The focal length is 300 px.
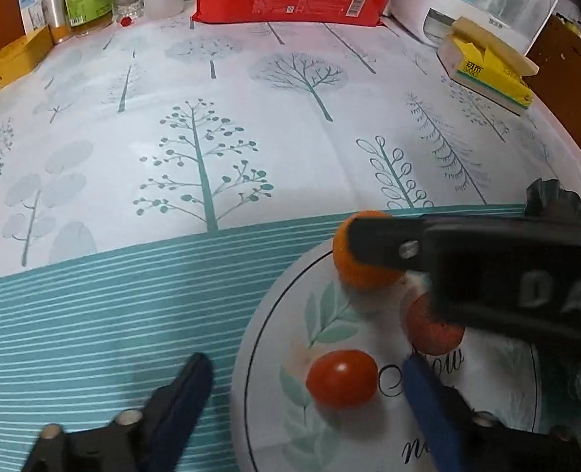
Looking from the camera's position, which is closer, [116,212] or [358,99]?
[116,212]

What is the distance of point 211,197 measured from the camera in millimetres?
169

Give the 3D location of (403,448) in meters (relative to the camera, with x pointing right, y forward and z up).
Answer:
(0.055, 0.111, -0.102)

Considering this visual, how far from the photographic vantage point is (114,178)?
0.169 meters

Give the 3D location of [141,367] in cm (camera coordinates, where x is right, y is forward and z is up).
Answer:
(-7.0, 11.7, -5.8)

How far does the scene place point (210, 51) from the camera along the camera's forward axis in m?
0.267

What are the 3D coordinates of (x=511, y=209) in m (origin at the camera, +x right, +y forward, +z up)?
(0.194, 0.213, 0.031)

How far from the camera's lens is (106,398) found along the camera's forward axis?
0.348ft

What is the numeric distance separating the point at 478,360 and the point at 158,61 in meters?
0.371

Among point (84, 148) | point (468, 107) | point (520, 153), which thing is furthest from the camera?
point (468, 107)

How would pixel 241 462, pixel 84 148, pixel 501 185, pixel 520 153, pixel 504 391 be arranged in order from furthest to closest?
pixel 520 153 > pixel 501 185 > pixel 84 148 > pixel 504 391 > pixel 241 462

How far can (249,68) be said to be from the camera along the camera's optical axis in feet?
0.831

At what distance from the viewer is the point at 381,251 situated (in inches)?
4.17

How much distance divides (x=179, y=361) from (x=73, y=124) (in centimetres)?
21.9

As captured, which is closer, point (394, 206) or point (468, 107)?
point (394, 206)

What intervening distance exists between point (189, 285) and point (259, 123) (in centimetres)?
12.9

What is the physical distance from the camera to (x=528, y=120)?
343 mm

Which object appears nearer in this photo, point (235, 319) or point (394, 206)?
point (235, 319)

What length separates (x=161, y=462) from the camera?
0.059m

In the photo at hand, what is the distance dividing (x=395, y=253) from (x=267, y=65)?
24.3 cm

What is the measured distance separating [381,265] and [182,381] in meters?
0.082

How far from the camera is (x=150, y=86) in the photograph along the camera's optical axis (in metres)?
0.225

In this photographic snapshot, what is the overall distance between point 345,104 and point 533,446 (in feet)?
0.845
